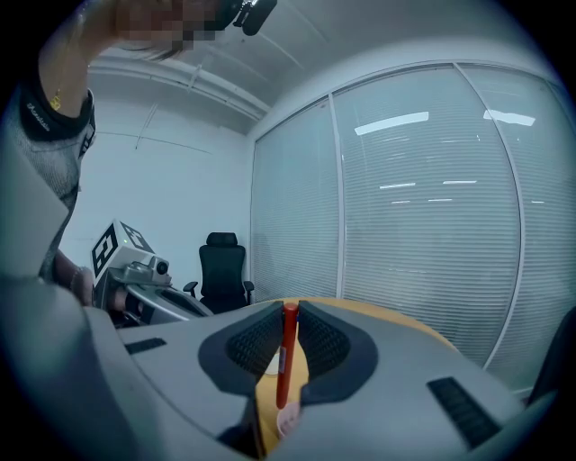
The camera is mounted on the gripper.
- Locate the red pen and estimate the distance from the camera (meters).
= (288, 356), 0.094 metres
